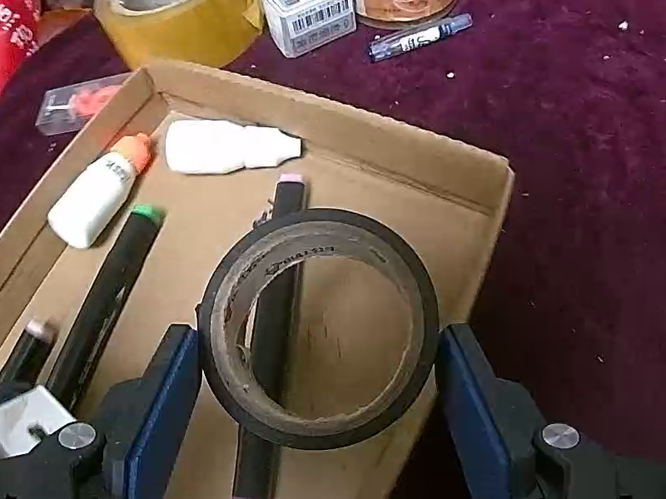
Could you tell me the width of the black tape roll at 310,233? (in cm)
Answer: Looks like 5.6 cm.
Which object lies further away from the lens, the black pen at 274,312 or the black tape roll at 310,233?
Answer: It's the black pen.
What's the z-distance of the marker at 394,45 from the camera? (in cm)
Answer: Close to 28.2 cm.
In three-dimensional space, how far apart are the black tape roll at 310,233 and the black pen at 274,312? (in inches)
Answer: Estimated: 3.3 in.
